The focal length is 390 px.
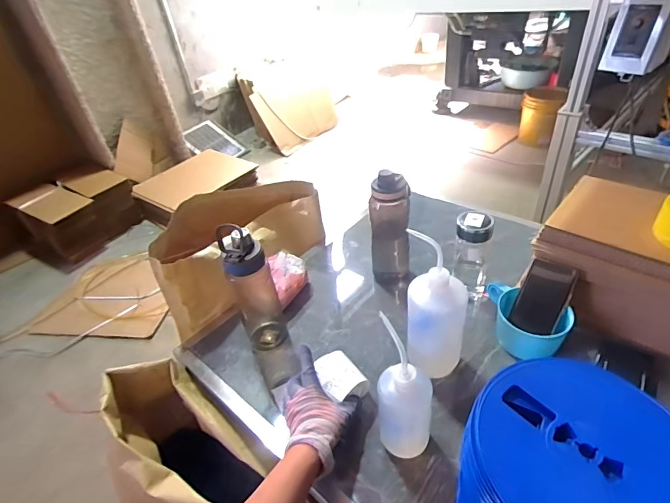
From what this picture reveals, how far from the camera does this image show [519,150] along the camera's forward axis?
2.20 metres

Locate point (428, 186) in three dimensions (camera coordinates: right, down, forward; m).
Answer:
(0.445, -0.310, 1.856)

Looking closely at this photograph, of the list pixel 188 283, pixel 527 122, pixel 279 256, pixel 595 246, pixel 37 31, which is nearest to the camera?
pixel 595 246

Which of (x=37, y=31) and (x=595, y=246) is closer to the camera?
(x=595, y=246)

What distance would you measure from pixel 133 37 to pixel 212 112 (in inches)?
20.88

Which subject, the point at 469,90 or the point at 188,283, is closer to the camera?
the point at 188,283

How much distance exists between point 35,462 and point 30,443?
0.162 ft

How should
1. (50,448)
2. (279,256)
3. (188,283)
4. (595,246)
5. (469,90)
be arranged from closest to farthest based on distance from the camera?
(595,246) → (188,283) → (279,256) → (50,448) → (469,90)

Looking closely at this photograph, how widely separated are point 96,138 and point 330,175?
111.7cm

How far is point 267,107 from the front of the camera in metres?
2.27

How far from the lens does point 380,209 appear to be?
724 millimetres

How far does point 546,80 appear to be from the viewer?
7.736ft

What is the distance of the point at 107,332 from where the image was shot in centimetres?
123.9

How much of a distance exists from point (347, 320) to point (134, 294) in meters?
0.95

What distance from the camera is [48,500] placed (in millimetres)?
923

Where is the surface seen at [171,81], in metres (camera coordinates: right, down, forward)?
(-0.853, -0.888, 2.031)

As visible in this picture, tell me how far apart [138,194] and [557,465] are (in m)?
1.86

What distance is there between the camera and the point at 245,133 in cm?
260.3

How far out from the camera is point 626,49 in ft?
2.75

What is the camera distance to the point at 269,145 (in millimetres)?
2351

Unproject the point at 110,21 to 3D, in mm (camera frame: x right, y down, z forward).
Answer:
(-1026, -1055, 1781)

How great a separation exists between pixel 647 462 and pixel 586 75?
106.4 centimetres

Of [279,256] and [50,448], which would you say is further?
[50,448]
